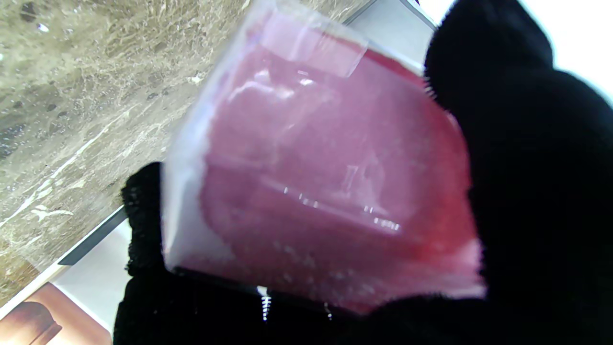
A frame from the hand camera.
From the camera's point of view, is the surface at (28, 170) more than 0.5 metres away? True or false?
False
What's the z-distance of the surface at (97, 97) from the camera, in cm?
19.6 centimetres
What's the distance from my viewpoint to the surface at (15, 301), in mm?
367 millimetres
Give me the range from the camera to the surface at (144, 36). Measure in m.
0.187 metres
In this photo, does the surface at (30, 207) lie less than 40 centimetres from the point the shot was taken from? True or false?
True
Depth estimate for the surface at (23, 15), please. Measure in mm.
118 millimetres
